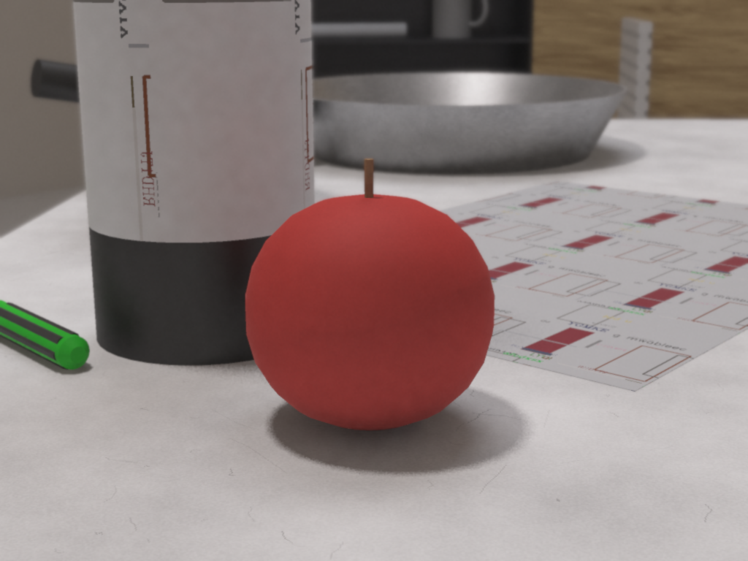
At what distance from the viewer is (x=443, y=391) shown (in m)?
0.297

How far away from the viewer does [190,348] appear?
1.203 ft

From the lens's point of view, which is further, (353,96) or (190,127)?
(353,96)

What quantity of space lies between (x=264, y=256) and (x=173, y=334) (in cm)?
7.5

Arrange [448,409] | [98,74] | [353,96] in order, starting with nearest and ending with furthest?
[448,409] → [98,74] → [353,96]

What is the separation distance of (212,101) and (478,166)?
0.385m

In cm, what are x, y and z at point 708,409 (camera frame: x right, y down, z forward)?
(9.5, 3.6, 32.9)

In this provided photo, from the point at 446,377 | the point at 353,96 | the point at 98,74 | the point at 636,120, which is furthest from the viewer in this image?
the point at 636,120

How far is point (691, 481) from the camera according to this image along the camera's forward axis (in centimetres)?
28.2

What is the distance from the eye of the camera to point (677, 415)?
32.4cm

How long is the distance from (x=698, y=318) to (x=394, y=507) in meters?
0.188

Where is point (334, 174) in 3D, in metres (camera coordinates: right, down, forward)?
(-0.024, -0.066, 0.721)

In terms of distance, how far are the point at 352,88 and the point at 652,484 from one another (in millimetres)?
643

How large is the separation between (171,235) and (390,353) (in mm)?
104

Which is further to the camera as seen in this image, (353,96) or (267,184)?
(353,96)

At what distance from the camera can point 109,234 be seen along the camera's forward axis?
0.367 m

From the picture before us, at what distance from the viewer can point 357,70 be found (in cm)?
223.0

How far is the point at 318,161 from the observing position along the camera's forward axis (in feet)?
2.543

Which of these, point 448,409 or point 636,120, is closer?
point 448,409

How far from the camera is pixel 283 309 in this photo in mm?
290

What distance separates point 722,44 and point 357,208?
12.968 feet

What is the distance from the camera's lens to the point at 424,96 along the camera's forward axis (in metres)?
0.907

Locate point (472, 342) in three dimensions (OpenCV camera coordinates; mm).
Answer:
(25, 16, 297)
